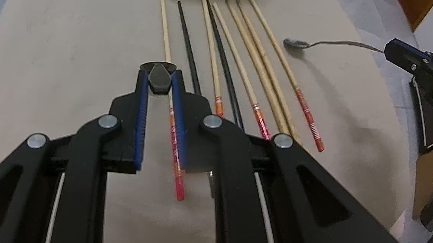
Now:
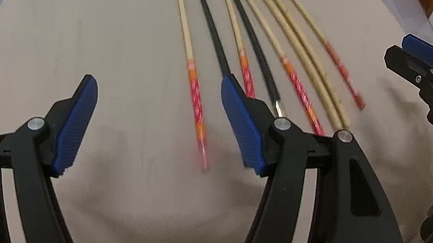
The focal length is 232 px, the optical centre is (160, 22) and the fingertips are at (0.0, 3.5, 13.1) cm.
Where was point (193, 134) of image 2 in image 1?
[171, 172]
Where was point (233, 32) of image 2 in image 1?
[212, 76]
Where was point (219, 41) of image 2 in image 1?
[198, 85]
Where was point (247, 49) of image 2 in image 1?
[223, 95]
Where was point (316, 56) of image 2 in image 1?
[285, 102]
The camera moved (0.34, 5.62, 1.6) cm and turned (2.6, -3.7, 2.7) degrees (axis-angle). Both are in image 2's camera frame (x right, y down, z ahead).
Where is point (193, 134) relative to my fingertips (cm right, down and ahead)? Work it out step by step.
Match in image 1: (171, 172)
Lens distortion: too large to triangulate
Estimated depth ≈ 14.7 cm
Right of the camera ≈ 2.3 cm
Down from the camera ≈ 7.8 cm
Offset = (right, down, depth) - fingertips = (2.3, 7.8, 14.7) - (0.0, 3.5, 13.1) = (2.3, 4.3, 1.6) cm
Between the fingers? no
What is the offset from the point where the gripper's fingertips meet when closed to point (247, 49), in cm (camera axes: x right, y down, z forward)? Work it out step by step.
Match in image 1: (223, 95)
Lens distortion: too large to triangulate
Estimated depth ≈ 19.7 cm
Right of the camera ≈ 7.8 cm
Down from the camera ≈ 2.4 cm
Offset = (right, down, depth) - fingertips = (7.8, 2.4, 19.7) - (0.0, 3.5, 13.1) = (7.8, -1.1, 6.6) cm
Between the fingers? no
